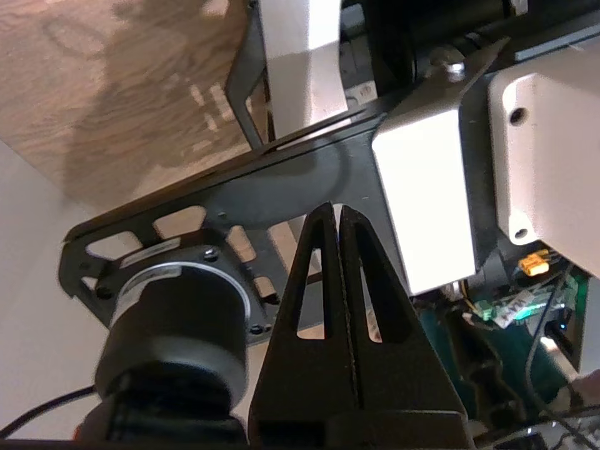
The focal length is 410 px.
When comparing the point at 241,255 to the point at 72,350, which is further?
the point at 72,350

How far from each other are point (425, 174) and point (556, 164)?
0.253 feet

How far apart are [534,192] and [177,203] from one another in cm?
24.4

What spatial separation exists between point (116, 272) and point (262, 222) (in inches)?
4.13

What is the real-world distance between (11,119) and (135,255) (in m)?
0.747

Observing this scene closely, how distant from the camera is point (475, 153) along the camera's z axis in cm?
27.0

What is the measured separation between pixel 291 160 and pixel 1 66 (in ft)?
2.478

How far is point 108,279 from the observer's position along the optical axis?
0.282 meters

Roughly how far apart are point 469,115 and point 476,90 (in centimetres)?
1.5

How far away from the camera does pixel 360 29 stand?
0.488m

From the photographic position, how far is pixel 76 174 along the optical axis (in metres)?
0.948

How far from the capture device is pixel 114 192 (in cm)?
100.9

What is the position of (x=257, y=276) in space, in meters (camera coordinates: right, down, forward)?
(-0.031, 0.039, 0.301)

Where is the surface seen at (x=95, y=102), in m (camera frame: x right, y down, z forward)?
(-0.407, -0.244, 0.818)

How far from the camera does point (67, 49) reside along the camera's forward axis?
28.80 inches

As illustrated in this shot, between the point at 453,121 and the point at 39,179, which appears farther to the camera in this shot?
the point at 39,179

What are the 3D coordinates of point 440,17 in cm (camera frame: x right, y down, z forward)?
(15.3, -22.5, 44.5)

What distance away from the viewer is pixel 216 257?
0.272 meters

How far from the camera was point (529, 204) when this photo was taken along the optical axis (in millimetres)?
289

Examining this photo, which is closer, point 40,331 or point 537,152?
point 537,152

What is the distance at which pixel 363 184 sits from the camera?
0.888 feet
